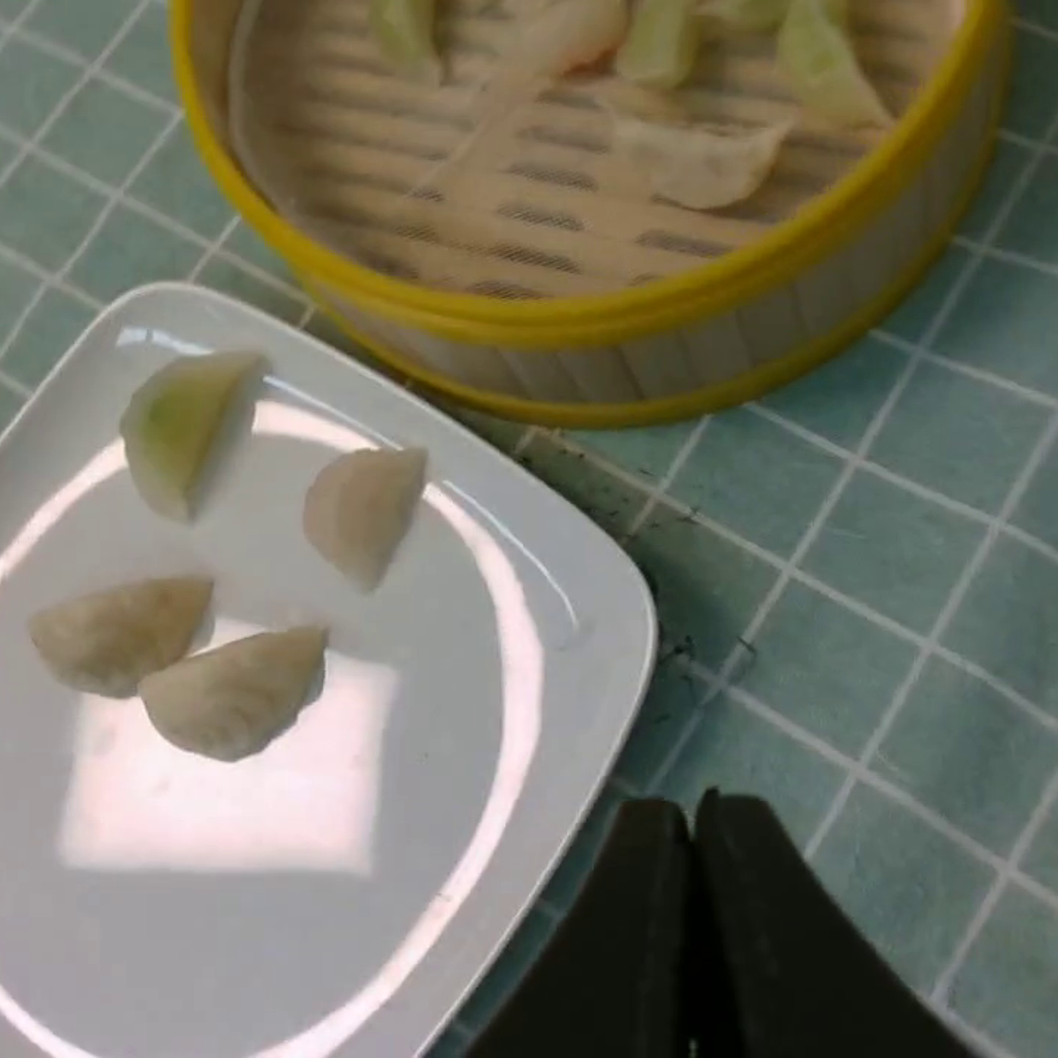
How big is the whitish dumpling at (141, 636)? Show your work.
True size ≈ 5.2 cm
Edges: (43, 662), (200, 622)
Size in the image = √((200 − 43)² + (662 − 622)²) = 162 px
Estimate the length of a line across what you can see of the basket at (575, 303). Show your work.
True size ≈ 21.1 cm
Edges: (241, 213), (960, 213)
Size in the image = 960 − 241 = 719 px
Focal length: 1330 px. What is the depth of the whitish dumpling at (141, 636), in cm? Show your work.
Distance from the camera = focal length × true size / size in the image = 1330 × 5.2 / 162 = 42.7 cm
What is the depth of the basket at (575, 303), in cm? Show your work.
Distance from the camera = focal length × true size / size in the image = 1330 × 21.1 / 719 = 39.0 cm
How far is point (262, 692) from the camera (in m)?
0.40
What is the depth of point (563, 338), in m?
0.36
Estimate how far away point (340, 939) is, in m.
0.38
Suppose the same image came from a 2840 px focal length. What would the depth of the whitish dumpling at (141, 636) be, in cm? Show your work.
Distance from the camera = focal length × true size / size in the image = 2840 × 5.2 / 162 = 91.2 cm
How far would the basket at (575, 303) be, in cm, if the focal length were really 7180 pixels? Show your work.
Distance from the camera = focal length × true size / size in the image = 7180 × 21.1 / 719 = 210.7 cm
